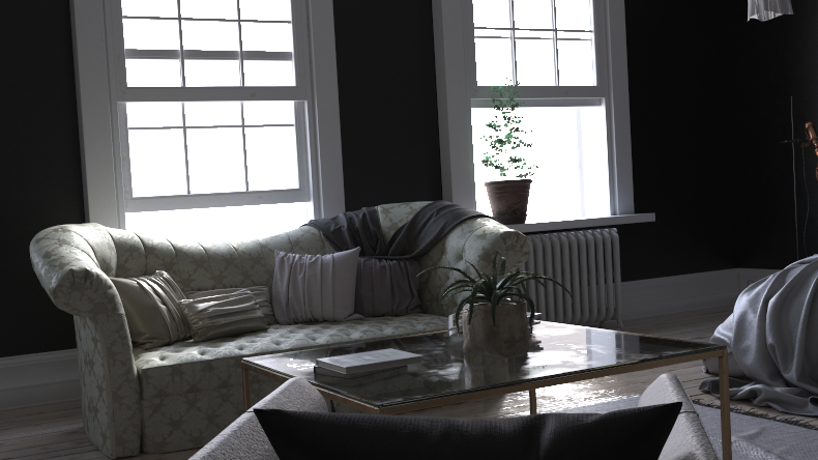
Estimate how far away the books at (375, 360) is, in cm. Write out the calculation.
Edges: (323, 369), (421, 354)
Real size ≈ 34.3 cm
Apparent size = √((421 - 323)² + (369 - 354)²) = 99 px
Focal length ≈ 920 px
Depth = focal length · real size / apparent size = 920 · 34.3 / 99 = 318.7 cm
